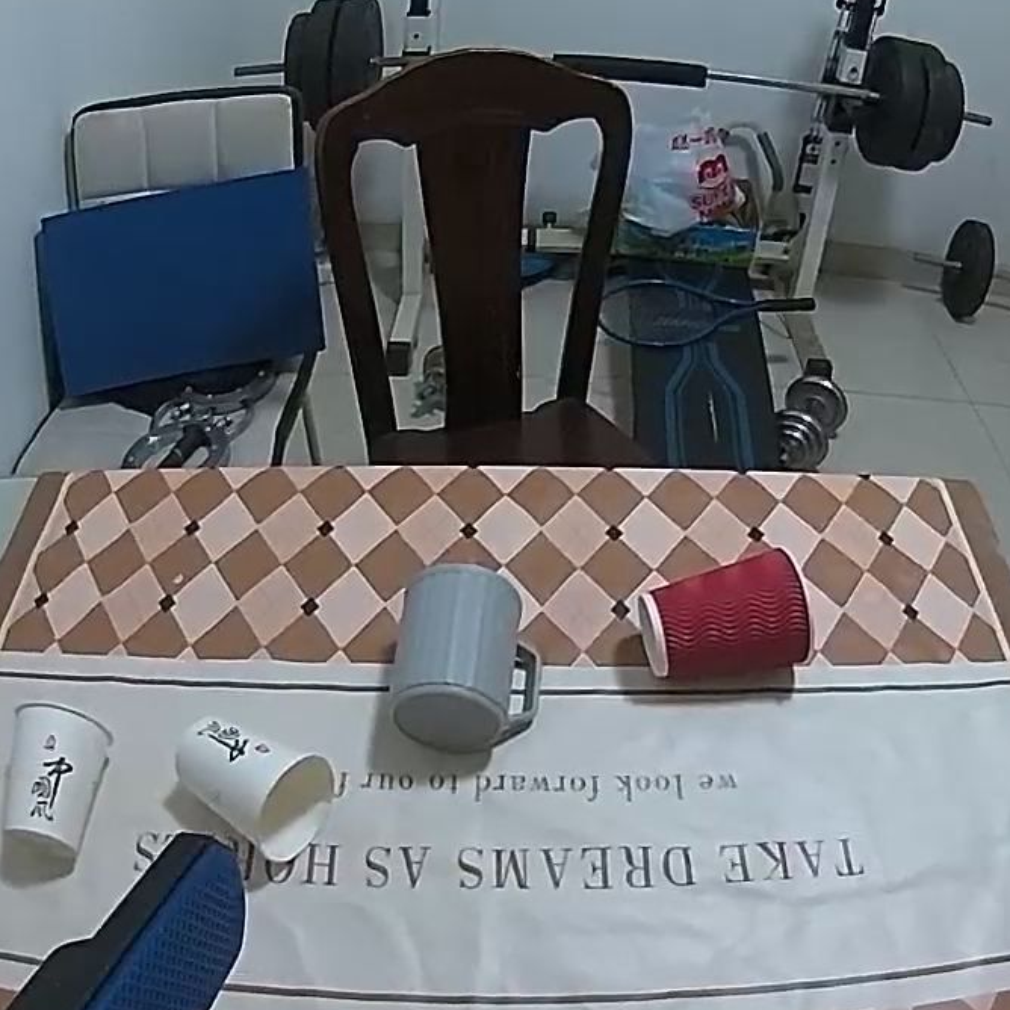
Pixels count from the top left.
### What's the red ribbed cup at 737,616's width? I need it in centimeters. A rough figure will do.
~7 centimeters

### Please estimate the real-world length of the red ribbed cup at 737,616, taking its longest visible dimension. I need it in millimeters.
~115 millimeters

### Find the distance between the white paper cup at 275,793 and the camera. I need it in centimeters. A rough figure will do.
~51 centimeters

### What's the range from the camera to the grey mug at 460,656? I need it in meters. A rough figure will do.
~0.57 meters

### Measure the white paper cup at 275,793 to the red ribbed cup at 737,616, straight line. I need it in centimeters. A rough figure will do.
~32 centimeters

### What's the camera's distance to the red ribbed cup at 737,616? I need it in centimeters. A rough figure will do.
~63 centimeters

